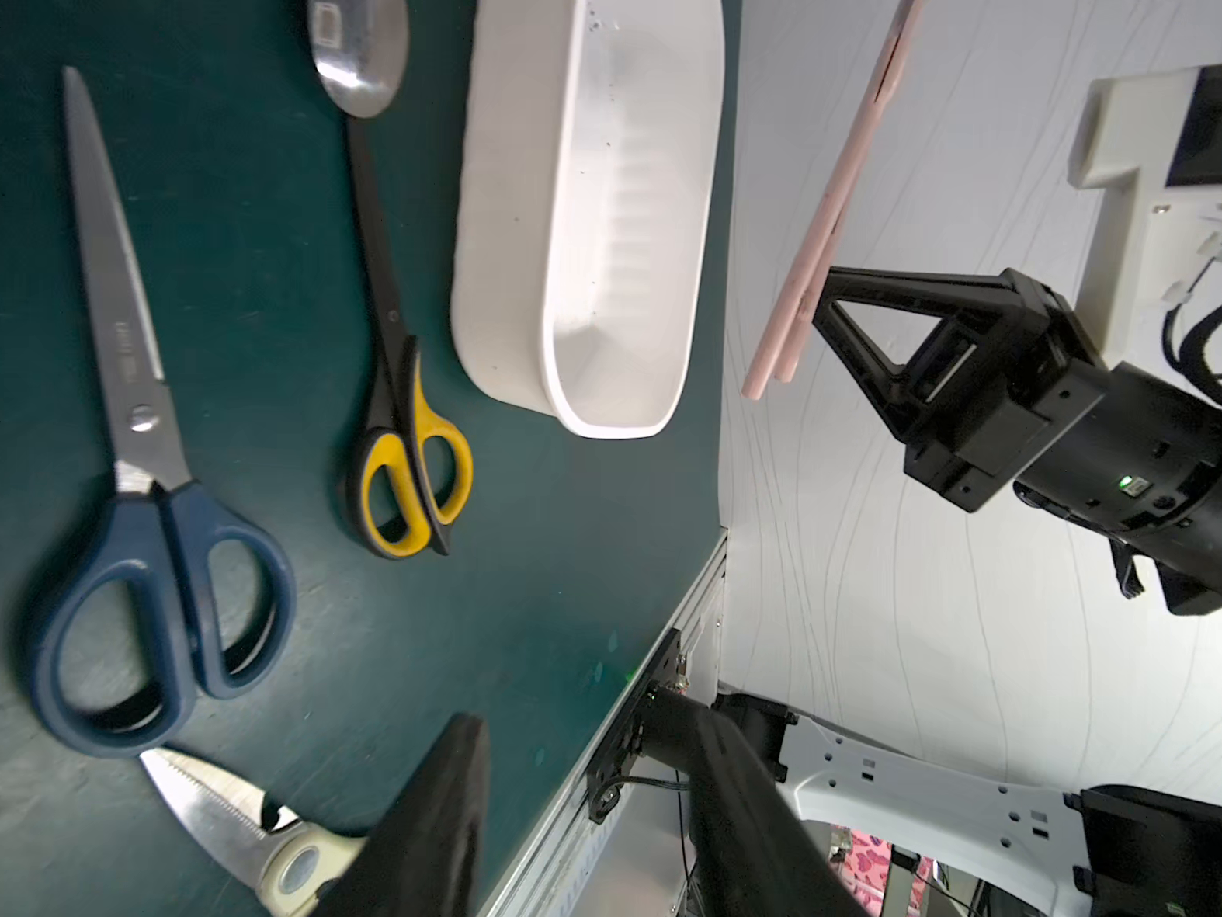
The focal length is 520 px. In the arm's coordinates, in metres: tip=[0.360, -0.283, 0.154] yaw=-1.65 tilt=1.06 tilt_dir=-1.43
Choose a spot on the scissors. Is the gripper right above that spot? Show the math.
Scissors: at (157, 538)
Where the gripper would land: (215, 569)
Gap right in the picture ≈ -0.011 m
Gap up in the picture ≈ 0.014 m
Picture right, in the arm's axes = (cos(yaw), sin(yaw)) = (cos(-1.65), sin(-1.65)) = (-0.079, -0.997)
Picture up, in the arm's axes = (-sin(yaw), cos(yaw)) = (0.997, -0.079)
Move = gap right × picture right + gap up × picture up = -0.011 × (-0.079, -0.997) + 0.014 × (0.997, -0.079) = (0.015, 0.010) m
Target = tip + move = (0.360, -0.283) + (0.015, 0.010) = (0.375, -0.273) m
Length of the move = √(0.015² + 0.010²) = 0.018 m
Lined up (within 0.02 m)? 0.018 < 0.02, so yes
